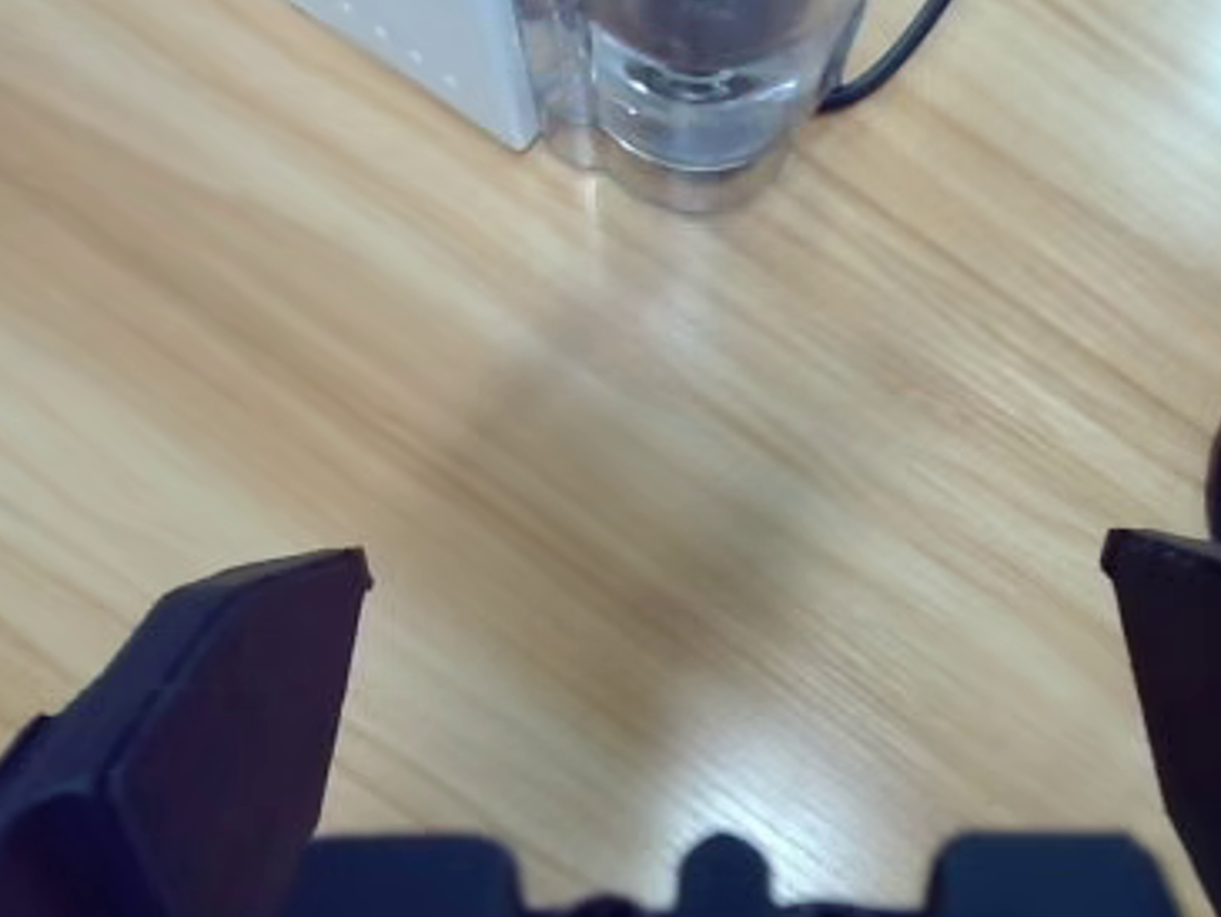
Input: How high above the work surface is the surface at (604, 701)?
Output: It's 0mm up.
